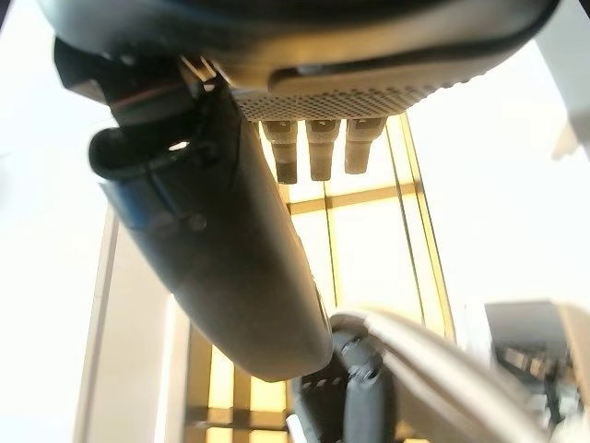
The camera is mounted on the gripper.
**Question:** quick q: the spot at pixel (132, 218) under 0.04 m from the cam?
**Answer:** No.

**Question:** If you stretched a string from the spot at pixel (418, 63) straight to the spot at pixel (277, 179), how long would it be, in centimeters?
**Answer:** Approximately 10.6 cm.

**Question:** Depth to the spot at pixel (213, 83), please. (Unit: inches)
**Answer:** Approximately 2.3 in.

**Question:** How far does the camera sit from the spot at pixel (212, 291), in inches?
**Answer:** Approximately 2.8 in.

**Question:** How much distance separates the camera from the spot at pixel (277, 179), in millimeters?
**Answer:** Approximately 157 mm.

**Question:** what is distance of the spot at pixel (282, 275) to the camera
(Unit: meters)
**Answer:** Approximately 0.074 m.

